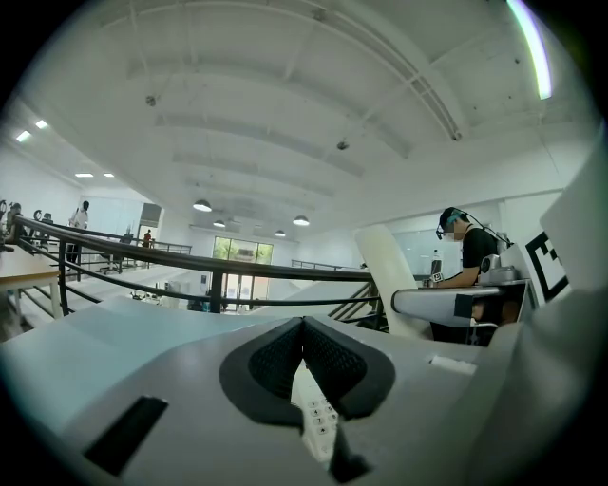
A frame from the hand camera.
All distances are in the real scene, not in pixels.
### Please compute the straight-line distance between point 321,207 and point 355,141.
3.00 m.

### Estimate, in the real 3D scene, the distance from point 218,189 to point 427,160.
6.17 m.

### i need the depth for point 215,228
5.87 m.

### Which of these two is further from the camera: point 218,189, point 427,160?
Point 218,189.

